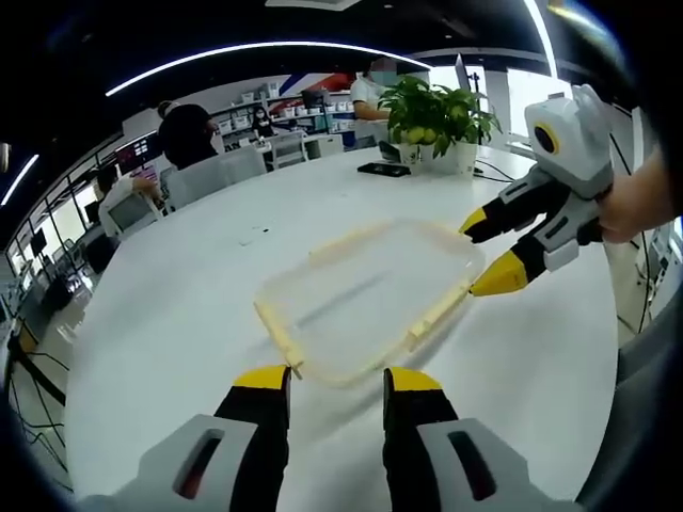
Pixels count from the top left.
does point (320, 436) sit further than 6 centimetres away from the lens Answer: yes
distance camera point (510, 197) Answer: 15.7 centimetres from the camera.
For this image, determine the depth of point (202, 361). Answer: Roughly 18.8 centimetres from the viewpoint.
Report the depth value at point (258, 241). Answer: 37.7 centimetres.
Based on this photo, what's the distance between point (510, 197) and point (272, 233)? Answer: Around 36.7 centimetres.
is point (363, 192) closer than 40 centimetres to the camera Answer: no
